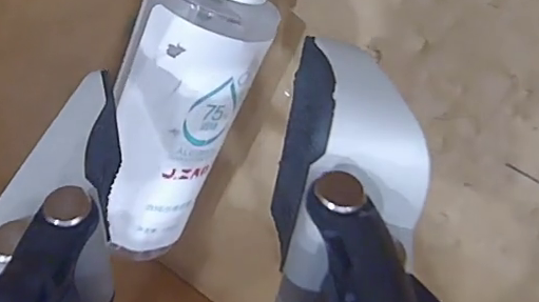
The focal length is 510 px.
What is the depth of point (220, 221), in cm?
18.9
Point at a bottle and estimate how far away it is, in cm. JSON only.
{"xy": [205, 32], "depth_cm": 12.4}
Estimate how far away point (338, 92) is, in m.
0.102
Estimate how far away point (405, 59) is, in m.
0.142
